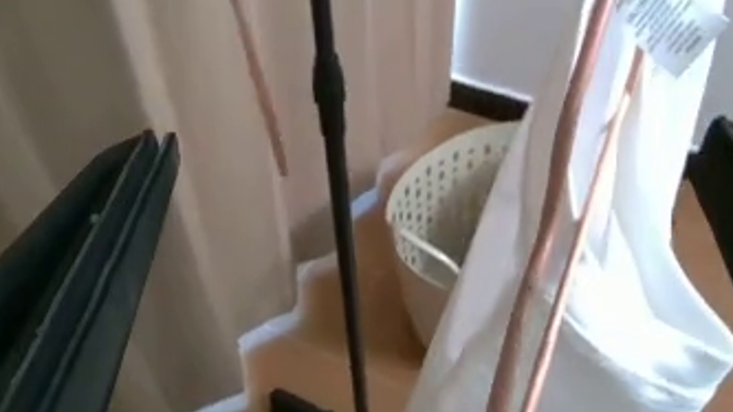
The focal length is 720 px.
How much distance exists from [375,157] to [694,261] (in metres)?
0.755

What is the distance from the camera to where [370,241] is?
5.274 feet

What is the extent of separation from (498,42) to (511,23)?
69mm

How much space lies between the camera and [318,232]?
1.449m

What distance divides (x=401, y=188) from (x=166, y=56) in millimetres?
598

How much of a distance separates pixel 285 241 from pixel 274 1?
47.6 centimetres

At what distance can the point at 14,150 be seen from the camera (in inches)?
28.37

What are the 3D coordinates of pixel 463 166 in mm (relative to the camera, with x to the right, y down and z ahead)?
(196, -82, 1444)

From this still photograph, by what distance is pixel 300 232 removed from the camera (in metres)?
1.379

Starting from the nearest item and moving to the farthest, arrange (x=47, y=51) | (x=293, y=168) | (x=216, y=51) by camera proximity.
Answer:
(x=47, y=51) → (x=216, y=51) → (x=293, y=168)

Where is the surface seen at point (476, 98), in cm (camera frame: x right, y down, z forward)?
(29.0, -28.7, 187.4)

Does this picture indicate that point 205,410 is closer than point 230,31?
No

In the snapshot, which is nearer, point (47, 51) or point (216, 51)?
point (47, 51)

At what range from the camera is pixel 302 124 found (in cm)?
123.3

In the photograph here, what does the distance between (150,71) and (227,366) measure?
0.612m

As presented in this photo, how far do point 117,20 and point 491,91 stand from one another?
122.5 centimetres

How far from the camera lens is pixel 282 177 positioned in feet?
4.060

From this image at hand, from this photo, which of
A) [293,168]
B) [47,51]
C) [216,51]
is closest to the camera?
[47,51]

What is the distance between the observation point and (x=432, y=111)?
182.1 cm

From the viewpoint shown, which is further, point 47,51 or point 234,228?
point 234,228

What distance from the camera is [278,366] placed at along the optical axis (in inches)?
54.80

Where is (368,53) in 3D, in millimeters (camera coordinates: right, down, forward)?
(3, -300, 1394)

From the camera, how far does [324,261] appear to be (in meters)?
1.538
